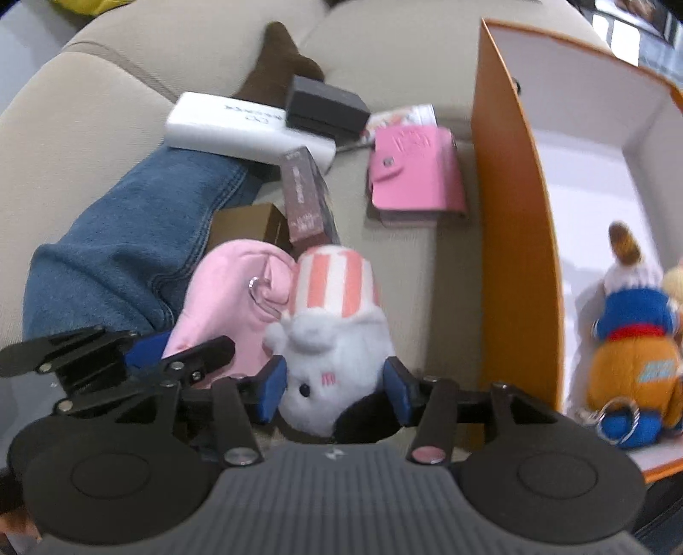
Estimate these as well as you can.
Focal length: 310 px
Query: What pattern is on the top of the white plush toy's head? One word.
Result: Striped
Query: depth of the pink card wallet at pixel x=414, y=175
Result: 0.243 meters
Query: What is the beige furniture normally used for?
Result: It is normally used for sitting on.
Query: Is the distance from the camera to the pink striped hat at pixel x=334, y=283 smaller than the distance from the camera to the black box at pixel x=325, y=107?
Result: yes
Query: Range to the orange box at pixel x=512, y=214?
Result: 0.147 meters
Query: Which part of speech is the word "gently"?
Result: An adverb
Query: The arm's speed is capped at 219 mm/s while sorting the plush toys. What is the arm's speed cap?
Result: The arm's speed is capped at 219 mm/s.
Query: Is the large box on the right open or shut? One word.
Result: Open
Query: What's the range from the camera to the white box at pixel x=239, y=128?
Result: 0.249 meters
